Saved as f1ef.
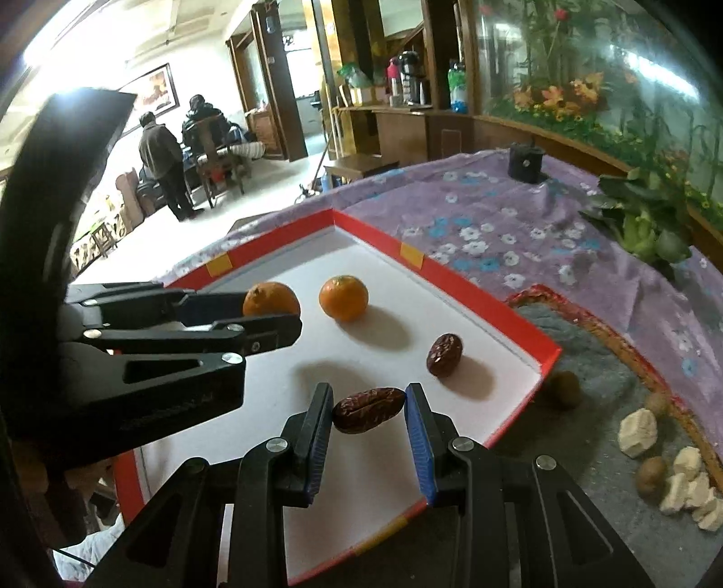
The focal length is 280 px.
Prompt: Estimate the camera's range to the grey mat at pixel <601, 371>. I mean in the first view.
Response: Approximately 141 mm

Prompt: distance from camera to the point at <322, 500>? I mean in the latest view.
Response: Approximately 120 mm

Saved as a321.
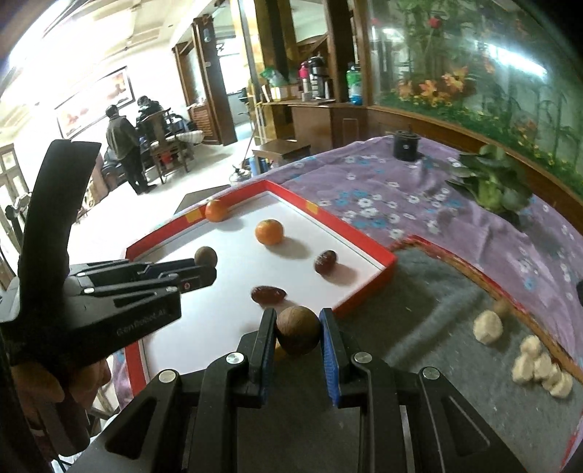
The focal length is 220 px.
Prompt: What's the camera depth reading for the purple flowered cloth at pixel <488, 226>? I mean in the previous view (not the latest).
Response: Approximately 280 mm

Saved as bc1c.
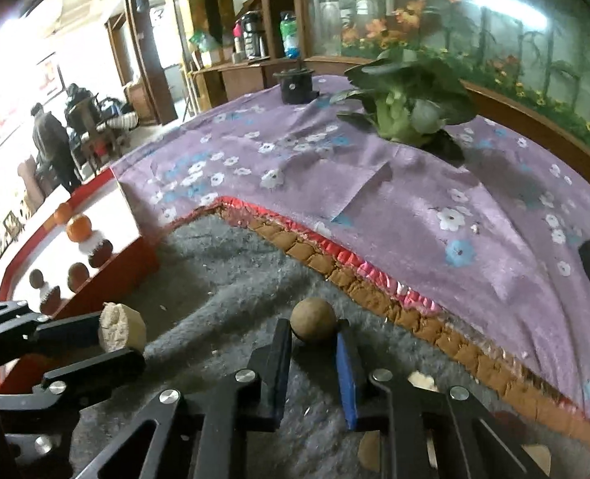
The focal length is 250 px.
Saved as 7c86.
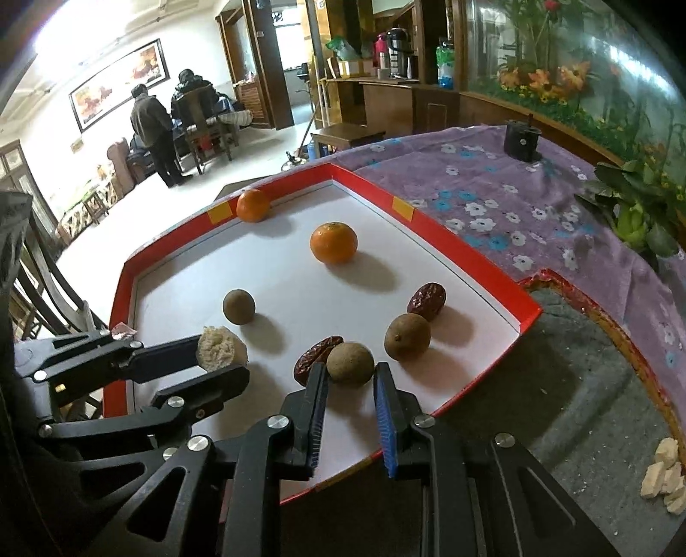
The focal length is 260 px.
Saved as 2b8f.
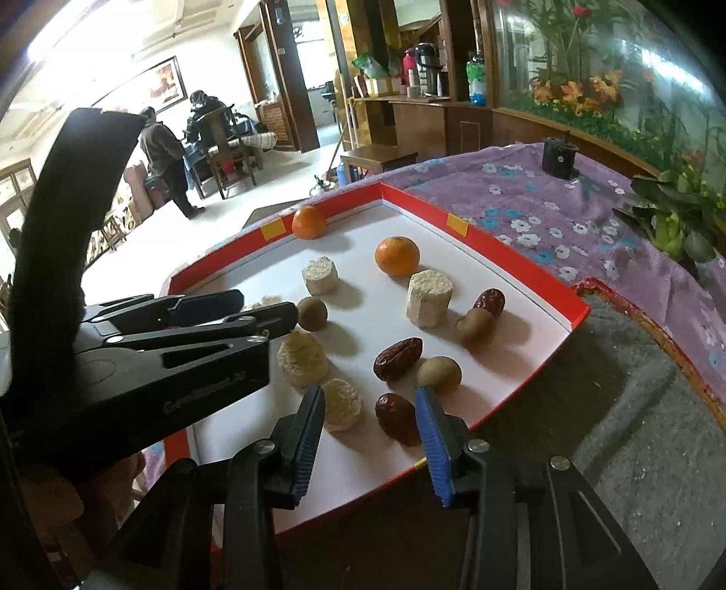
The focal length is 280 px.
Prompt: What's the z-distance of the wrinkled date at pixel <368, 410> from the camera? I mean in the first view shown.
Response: Approximately 109 mm

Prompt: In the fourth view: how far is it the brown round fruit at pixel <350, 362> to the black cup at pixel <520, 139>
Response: Approximately 448 mm

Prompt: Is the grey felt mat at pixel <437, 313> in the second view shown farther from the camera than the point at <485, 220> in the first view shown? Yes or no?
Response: No

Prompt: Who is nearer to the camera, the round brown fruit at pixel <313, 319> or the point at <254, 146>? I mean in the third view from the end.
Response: The round brown fruit at pixel <313, 319>

